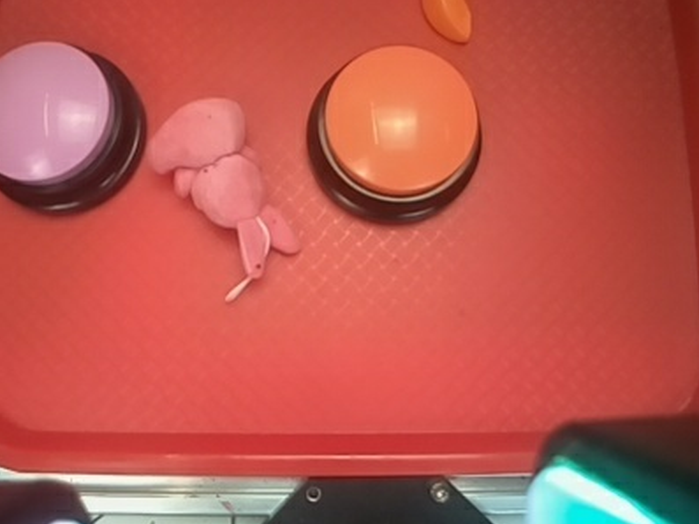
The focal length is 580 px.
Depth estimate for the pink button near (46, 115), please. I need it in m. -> 0.265 m
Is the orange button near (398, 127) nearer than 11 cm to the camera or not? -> Nope
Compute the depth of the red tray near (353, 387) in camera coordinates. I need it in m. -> 0.282 m
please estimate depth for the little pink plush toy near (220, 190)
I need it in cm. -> 26.4 cm
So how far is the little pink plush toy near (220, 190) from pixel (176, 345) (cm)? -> 8.0 cm
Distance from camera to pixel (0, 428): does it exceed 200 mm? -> Yep
